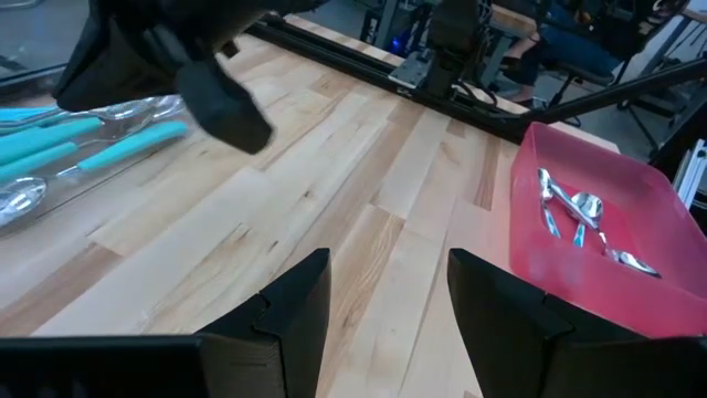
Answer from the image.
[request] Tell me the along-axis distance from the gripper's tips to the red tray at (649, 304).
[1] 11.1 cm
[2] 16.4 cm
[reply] 2
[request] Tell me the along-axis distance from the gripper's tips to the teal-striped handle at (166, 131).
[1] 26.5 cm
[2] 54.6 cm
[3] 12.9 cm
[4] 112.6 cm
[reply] 1
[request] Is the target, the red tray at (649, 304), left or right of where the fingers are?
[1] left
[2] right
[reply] 2
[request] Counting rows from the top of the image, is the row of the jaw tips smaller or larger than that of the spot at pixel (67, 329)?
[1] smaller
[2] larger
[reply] 1
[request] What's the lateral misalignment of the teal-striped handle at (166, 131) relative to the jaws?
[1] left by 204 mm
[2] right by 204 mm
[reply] 1
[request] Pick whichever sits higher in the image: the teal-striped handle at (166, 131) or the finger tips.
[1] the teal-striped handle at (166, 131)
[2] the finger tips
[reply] 1
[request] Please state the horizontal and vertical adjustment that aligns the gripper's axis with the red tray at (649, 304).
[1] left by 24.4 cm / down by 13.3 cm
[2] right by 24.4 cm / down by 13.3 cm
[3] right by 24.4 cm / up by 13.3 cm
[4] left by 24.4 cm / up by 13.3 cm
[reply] 2
